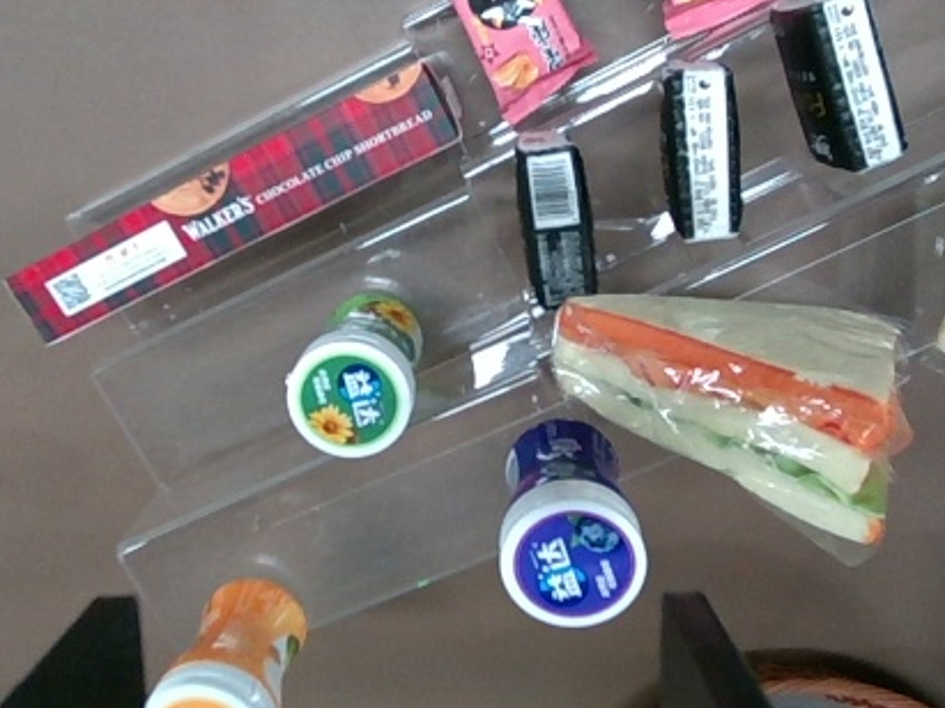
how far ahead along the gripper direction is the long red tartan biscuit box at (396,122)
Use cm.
27.2 centimeters
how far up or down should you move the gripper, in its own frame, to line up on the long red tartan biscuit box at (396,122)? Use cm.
up 10.1 centimeters
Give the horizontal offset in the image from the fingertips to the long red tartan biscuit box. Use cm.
left 2.4 centimeters
